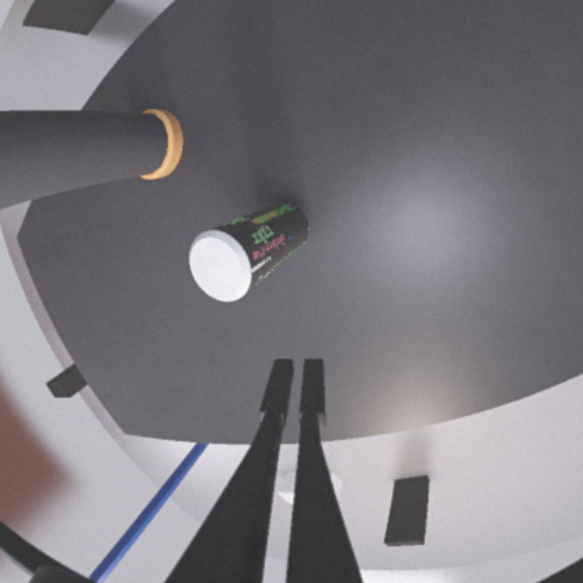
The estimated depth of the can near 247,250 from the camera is 20.4 cm.
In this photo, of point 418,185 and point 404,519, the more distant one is point 404,519.
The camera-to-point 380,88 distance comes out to 23.1 cm.
